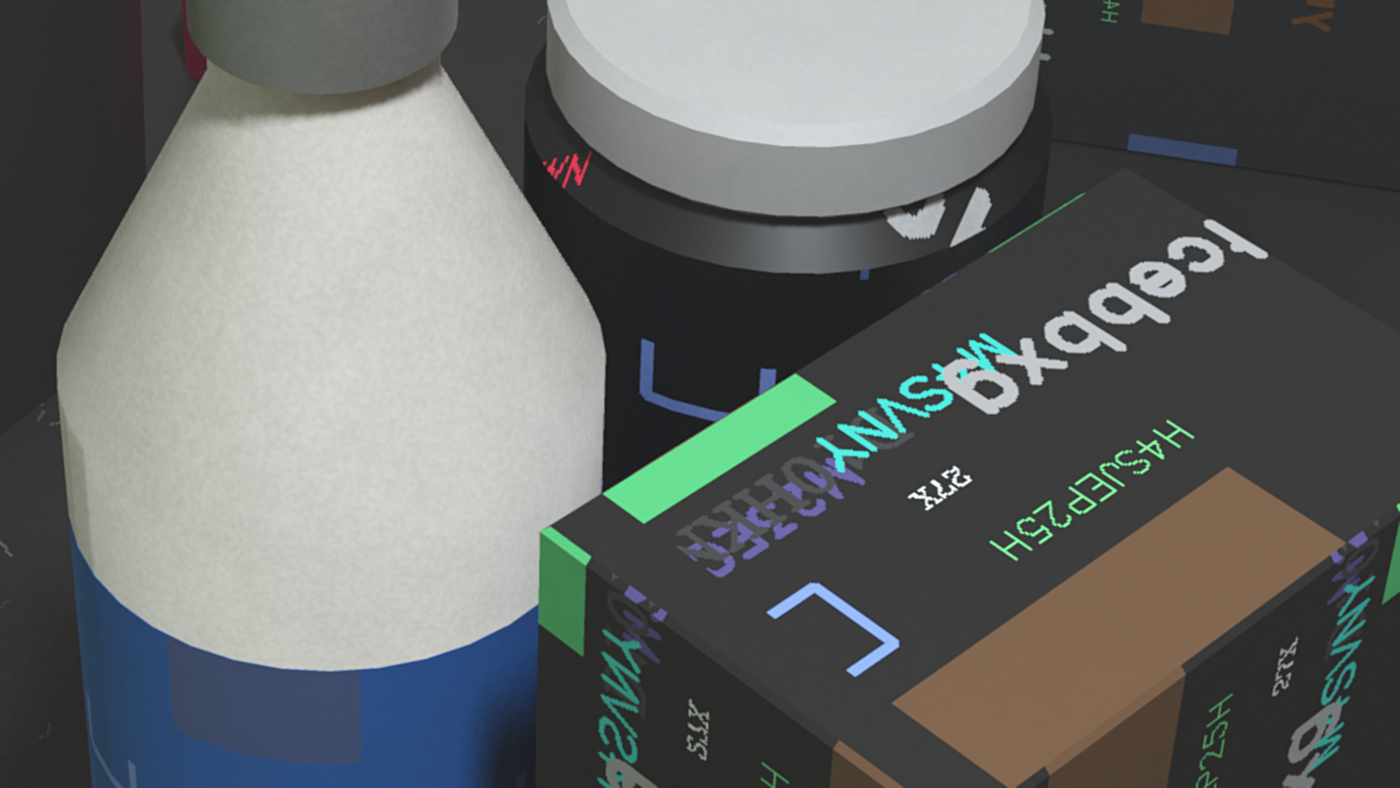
distance from camera to the spot at column 1359, row 590 (inches): 17.1
viewer distance to the spot at column 403, row 649 (inches): 17.9
Distance (the spot at column 403, row 649, the spot at column 544, row 466) (inches): 1.1
the spot at column 73, row 458 depth estimate (inches): 18.0
viewer distance to the spot at column 413, row 676 (inches): 18.0
range to the spot at column 544, row 466 (inches): 17.8
the spot at column 531, row 785 depth from viewpoint (inches): 19.1
